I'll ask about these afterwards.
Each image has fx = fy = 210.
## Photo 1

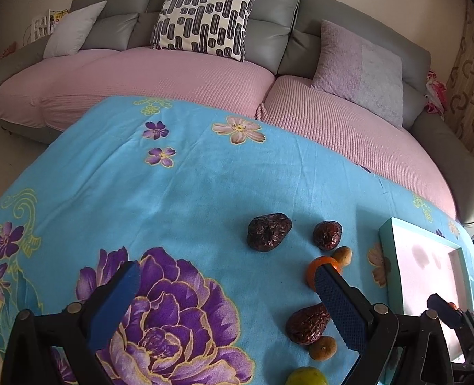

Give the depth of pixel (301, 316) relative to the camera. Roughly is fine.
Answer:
148mm or so.
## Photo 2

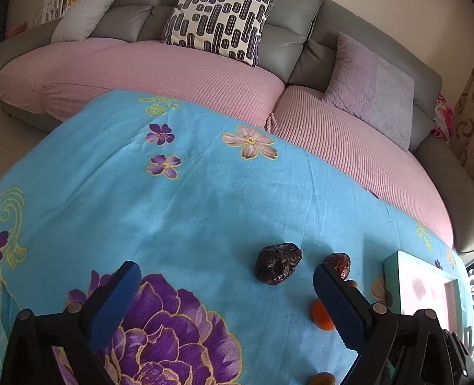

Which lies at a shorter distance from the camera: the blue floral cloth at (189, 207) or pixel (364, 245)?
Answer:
The blue floral cloth at (189, 207) is in front.
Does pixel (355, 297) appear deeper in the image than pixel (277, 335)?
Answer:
No.
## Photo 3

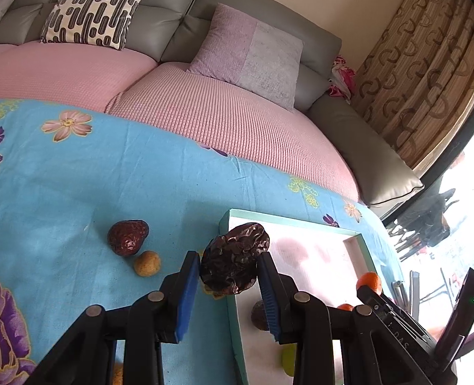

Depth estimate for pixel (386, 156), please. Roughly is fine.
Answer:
About 605mm from the camera.
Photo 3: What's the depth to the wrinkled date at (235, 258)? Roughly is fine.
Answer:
The wrinkled date at (235, 258) sits about 106mm away.
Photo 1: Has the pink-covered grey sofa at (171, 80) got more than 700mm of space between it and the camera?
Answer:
No.
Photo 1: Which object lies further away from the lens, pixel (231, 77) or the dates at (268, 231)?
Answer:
Pixel (231, 77) is the more distant one.
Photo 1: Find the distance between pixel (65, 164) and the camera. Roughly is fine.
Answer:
214mm, roughly.
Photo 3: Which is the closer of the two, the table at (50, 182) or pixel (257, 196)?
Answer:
That's the table at (50, 182).
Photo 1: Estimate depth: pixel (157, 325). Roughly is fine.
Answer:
Depth: 136mm.
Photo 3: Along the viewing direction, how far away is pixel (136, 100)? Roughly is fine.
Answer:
Estimated at 370mm.
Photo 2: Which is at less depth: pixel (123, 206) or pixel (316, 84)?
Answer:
Closer: pixel (123, 206)
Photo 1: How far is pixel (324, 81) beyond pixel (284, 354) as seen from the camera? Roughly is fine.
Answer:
Close to 463mm.
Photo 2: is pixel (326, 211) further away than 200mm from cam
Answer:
Yes.
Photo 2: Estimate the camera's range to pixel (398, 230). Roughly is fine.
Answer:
I'd estimate 296mm.
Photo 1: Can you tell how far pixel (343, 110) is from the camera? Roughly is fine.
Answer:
It's about 529mm away.
